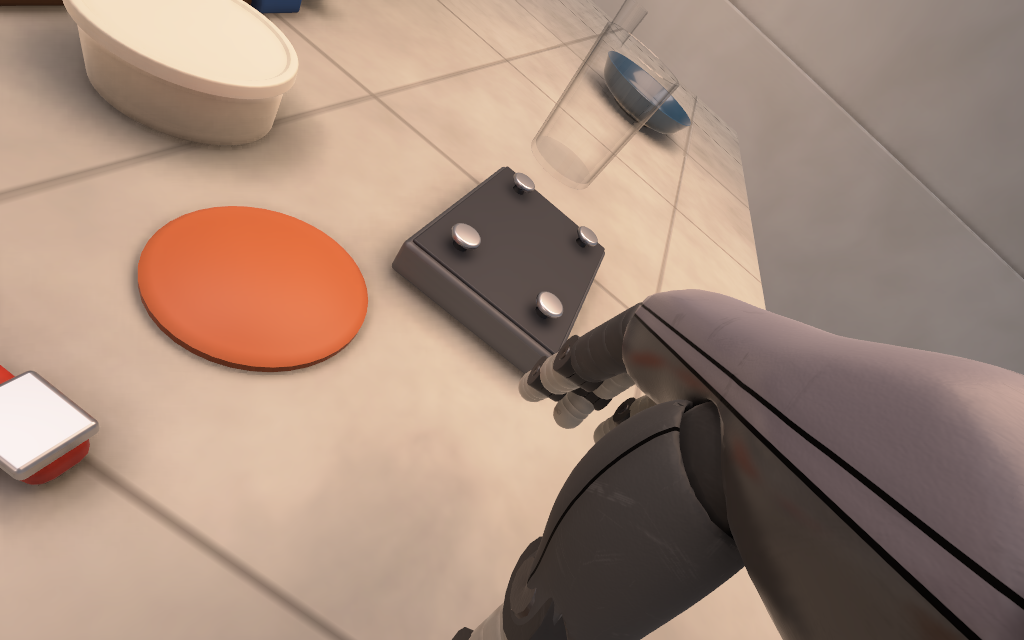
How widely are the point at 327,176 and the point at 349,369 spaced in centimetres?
16.0

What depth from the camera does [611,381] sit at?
18.4cm

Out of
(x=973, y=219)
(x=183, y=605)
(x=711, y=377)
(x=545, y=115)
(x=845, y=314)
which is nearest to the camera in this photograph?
(x=711, y=377)

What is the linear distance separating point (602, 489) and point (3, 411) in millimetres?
190

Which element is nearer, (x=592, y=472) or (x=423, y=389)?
(x=592, y=472)

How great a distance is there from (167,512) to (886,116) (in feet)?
7.250

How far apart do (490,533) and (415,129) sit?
362 millimetres

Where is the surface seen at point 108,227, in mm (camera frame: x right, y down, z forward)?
(-198, -45, 221)

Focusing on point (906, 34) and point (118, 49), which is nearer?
point (118, 49)

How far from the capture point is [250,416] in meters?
0.206

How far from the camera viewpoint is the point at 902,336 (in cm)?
197.6

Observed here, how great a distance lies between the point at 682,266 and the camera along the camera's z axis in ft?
1.955

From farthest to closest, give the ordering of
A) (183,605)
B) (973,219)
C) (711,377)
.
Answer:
(973,219) → (183,605) → (711,377)

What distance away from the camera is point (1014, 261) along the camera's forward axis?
5.600 feet

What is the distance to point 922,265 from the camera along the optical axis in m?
1.803

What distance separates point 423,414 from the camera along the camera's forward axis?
0.839ft

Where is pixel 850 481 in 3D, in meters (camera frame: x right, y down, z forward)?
(0.036, 0.017, 0.048)

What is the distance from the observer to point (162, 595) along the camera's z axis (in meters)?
0.158

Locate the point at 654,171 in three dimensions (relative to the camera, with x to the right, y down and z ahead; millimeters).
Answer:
(247, -257, 777)

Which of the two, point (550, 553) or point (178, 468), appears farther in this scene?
point (178, 468)

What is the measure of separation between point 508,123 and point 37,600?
21.71 inches

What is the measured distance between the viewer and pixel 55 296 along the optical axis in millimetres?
192

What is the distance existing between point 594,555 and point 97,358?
219 mm
